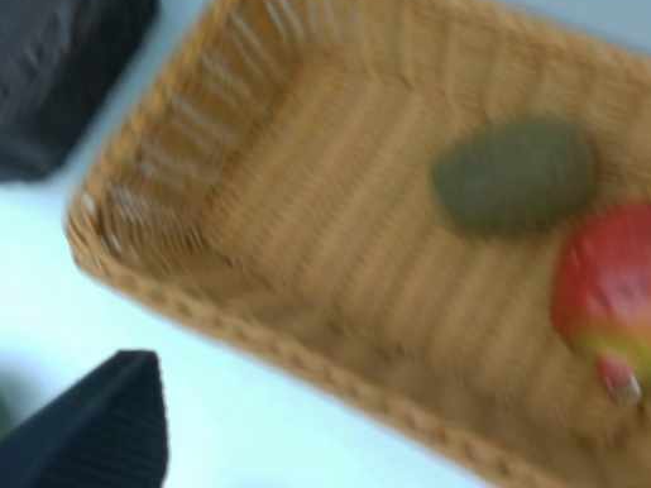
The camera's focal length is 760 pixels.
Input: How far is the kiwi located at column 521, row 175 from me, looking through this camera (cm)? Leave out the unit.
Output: 33.1
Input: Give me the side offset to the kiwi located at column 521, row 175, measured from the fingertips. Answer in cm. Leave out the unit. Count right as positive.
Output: 4.8
